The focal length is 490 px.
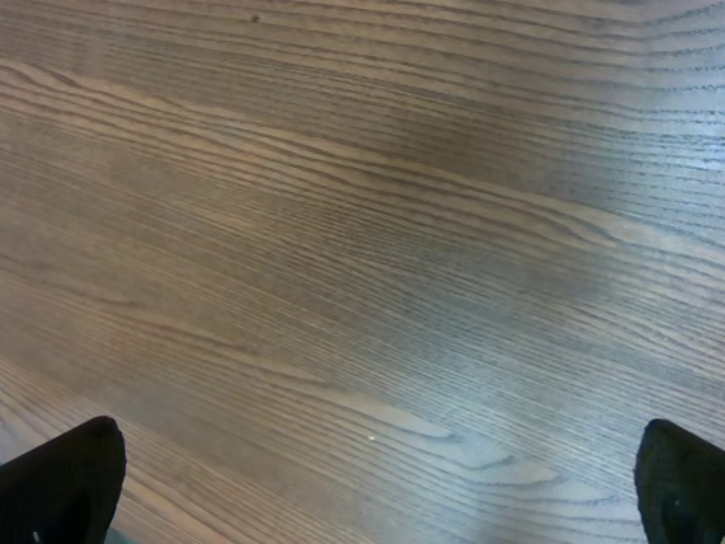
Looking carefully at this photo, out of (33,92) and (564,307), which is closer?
(564,307)

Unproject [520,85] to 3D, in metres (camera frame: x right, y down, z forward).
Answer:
(0.082, -0.097, 0.252)

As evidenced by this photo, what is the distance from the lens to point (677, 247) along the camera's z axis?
0.797 ft

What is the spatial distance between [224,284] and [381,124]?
165 mm

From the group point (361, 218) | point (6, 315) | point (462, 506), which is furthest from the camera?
point (6, 315)

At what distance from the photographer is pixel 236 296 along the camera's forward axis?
0.360m

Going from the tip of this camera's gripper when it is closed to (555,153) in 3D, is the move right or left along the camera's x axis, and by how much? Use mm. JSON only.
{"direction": "right", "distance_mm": 99}

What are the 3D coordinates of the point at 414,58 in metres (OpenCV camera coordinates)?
(0.029, -0.117, 0.268)

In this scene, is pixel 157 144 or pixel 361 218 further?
pixel 157 144

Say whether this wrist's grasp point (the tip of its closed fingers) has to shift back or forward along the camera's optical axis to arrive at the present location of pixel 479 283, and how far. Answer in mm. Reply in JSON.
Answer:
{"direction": "forward", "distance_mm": 192}

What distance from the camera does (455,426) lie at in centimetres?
31.9

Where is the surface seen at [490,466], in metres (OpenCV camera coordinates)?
(0.083, 0.127, 0.317)

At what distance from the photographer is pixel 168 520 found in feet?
1.512

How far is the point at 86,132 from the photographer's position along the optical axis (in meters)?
0.373

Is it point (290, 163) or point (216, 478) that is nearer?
point (290, 163)

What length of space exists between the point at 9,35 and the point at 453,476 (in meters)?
0.463

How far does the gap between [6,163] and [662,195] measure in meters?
0.486

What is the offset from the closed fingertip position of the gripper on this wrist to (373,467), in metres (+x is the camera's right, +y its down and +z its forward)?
(0.007, 0.107, 0.258)

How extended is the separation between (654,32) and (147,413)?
1.482 feet

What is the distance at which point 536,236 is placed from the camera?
0.879 feet

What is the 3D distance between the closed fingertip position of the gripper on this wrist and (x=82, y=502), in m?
0.050

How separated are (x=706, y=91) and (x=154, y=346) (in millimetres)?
405

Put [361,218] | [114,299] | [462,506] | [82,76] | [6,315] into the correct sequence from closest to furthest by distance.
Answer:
[361,218] < [462,506] < [82,76] < [114,299] < [6,315]

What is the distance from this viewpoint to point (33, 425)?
1.657ft

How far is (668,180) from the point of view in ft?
0.778

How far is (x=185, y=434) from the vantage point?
1.378ft

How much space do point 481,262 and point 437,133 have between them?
0.253 ft
